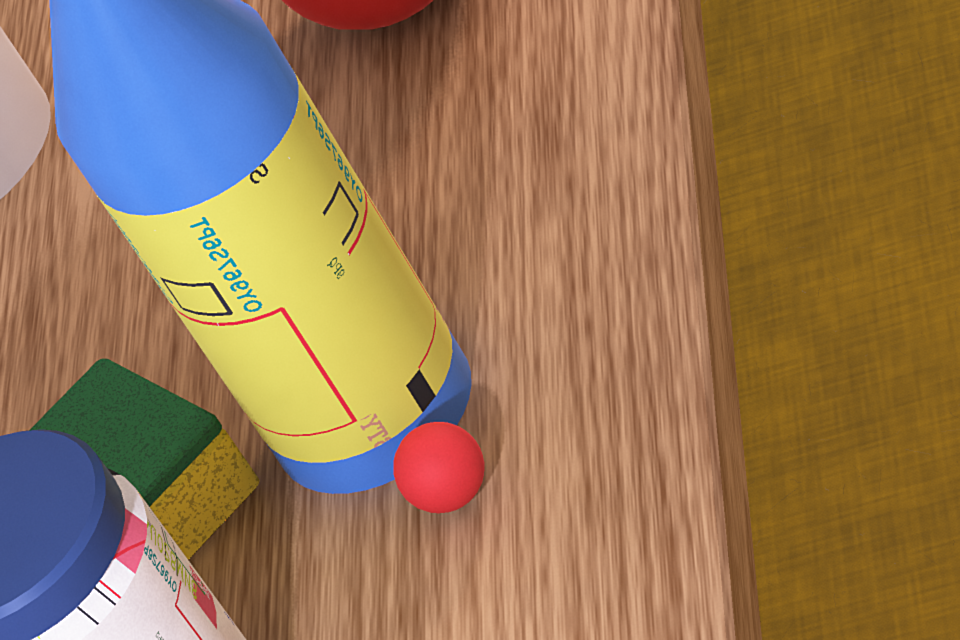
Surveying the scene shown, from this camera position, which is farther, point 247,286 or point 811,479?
point 811,479

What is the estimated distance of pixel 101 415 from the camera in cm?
100.4

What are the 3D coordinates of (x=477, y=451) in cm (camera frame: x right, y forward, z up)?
(-0.1, 95.3, -3.8)

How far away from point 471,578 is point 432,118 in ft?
0.680

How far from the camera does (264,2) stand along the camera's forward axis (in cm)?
117.7

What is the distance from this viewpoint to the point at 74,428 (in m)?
1.005

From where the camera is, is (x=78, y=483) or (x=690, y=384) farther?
(x=690, y=384)

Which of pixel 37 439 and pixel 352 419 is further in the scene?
pixel 352 419

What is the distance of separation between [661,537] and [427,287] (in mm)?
150

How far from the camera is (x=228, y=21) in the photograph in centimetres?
89.7

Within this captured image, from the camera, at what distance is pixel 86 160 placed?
901mm

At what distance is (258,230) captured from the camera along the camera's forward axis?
0.913m

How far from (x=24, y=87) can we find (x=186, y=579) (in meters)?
0.332

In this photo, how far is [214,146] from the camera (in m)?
0.893

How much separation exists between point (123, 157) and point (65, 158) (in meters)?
0.273

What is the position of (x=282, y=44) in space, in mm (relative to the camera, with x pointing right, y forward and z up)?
(-69, 1155, 97)

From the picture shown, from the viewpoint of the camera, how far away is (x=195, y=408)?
0.989 m
